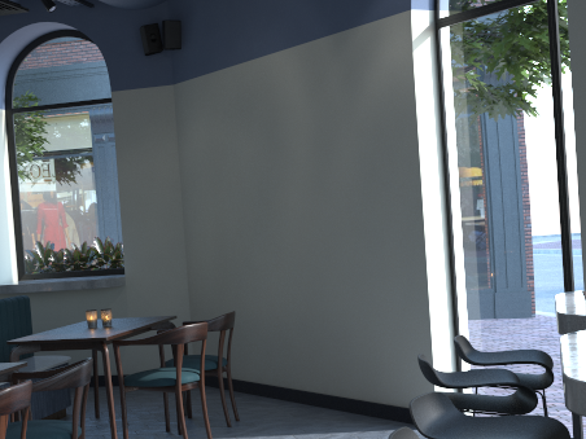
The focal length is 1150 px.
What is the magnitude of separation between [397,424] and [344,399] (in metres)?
0.68

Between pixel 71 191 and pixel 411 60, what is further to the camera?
pixel 71 191

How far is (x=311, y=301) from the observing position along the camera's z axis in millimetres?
8586

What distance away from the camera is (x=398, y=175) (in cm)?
765

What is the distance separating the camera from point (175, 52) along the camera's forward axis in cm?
1016

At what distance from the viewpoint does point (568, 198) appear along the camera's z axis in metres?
6.71

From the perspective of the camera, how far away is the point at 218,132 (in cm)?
961

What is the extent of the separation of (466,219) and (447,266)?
0.34 meters

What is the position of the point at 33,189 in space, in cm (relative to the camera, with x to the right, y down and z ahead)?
(-253, -29, 1107)

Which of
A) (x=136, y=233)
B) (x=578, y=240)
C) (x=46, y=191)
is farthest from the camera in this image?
(x=46, y=191)

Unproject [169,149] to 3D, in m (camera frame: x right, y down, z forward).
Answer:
(-1.11, -0.63, 10.26)

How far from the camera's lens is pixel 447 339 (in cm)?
754

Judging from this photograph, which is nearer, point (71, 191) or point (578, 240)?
point (578, 240)

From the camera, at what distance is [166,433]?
7.82 meters

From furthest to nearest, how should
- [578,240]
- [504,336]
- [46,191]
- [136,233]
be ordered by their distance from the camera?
[46,191] → [136,233] → [504,336] → [578,240]

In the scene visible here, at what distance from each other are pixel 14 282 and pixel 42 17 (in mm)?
2478

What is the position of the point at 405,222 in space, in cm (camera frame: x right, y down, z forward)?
(73, 2, 762)

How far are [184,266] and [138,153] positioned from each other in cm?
110

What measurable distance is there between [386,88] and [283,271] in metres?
1.87

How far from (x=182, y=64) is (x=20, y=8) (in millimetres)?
1512

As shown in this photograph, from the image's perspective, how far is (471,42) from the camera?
24.0 feet

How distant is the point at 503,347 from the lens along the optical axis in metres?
7.22
